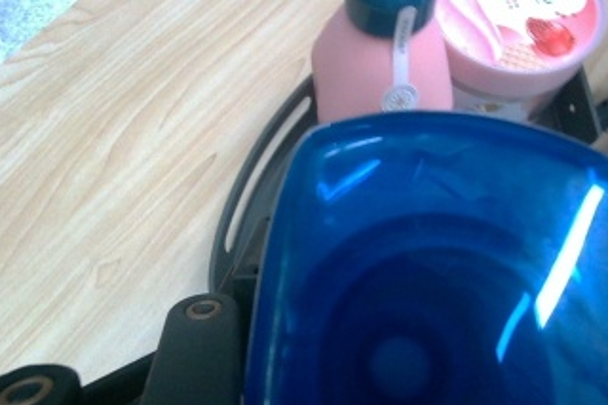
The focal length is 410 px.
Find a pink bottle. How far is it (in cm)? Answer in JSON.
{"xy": [380, 67], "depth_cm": 17.8}
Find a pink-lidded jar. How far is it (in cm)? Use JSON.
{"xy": [519, 42], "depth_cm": 21.8}
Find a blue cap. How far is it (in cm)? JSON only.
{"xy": [369, 19], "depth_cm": 16.4}
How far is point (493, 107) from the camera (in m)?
0.240
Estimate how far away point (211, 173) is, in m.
0.278
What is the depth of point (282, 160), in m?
0.275
